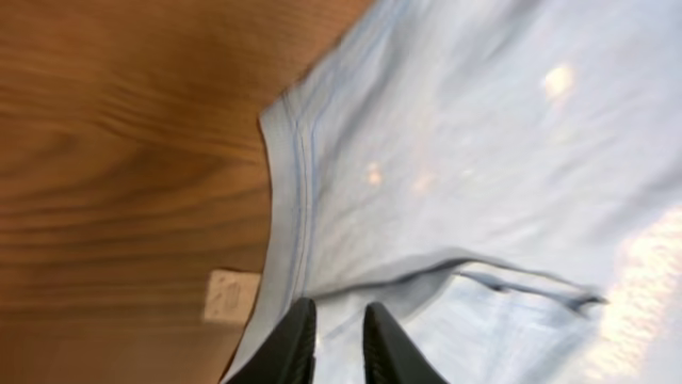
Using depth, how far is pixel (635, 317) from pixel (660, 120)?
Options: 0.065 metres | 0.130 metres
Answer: 0.130 metres
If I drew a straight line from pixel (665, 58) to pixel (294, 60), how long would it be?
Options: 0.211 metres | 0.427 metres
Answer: 0.211 metres
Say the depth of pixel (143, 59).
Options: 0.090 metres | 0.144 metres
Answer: 0.144 metres
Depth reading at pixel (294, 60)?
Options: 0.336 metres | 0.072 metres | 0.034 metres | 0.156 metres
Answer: 0.156 metres
